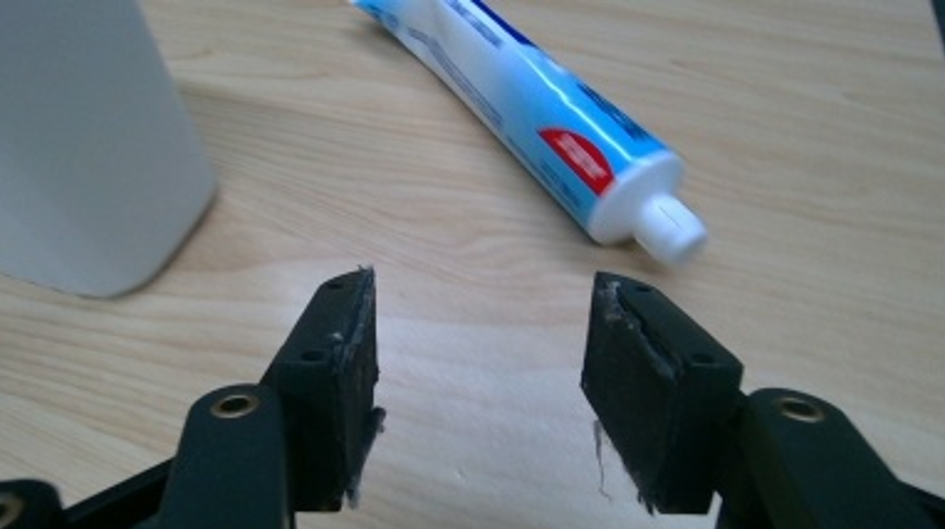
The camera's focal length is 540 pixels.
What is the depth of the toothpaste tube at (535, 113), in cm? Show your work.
Actual span ~ 3.5 cm
Edges: (504, 145), (573, 74)
Apparent span = sqrt((573 - 504)**2 + (145 - 74)**2) = 99 px
Distance = focal length * actual span / apparent span = 540 * 3.5 / 99 = 19.1 cm
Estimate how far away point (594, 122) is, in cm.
17.5
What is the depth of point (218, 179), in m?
0.217
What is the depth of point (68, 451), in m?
0.157
